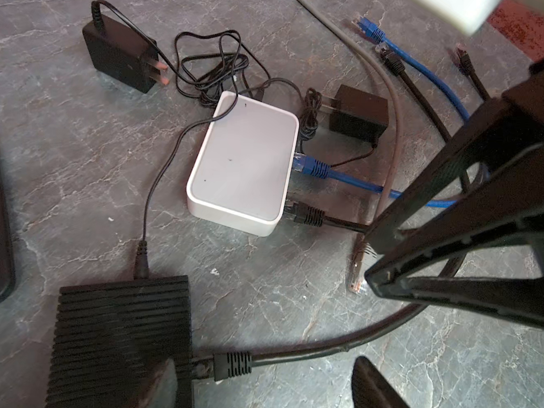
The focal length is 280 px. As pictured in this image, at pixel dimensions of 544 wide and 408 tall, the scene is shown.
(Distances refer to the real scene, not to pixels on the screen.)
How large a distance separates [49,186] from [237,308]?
154 millimetres

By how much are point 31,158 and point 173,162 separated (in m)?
0.098

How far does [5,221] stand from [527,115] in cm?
26.8

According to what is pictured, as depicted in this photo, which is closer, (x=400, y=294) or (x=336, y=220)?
(x=400, y=294)

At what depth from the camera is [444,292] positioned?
0.119 m

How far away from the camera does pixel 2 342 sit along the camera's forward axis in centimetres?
14.6

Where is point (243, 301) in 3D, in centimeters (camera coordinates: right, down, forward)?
(-2.0, 6.3, 18.7)

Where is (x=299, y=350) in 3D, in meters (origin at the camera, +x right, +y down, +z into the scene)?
(0.018, 0.090, 0.180)

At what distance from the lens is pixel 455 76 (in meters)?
0.375

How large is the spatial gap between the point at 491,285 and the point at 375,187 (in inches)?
5.59

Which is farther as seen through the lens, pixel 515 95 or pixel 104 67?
pixel 104 67

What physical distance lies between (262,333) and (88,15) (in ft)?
1.037

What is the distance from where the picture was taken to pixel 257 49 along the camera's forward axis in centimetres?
30.6

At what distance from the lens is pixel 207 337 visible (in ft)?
0.566

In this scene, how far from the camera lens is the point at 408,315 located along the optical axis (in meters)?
0.210

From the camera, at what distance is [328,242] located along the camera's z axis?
0.731 ft

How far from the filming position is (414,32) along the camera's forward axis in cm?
40.1

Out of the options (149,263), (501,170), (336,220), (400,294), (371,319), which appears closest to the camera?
(501,170)

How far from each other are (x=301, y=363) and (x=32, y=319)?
6.49 inches

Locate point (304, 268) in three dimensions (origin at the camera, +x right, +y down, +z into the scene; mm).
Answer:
(24, 46, 209)

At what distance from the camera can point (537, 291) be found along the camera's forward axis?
0.107 m

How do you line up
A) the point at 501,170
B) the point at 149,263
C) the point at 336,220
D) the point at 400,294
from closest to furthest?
the point at 501,170 < the point at 400,294 < the point at 149,263 < the point at 336,220

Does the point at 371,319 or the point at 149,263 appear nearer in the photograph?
the point at 149,263
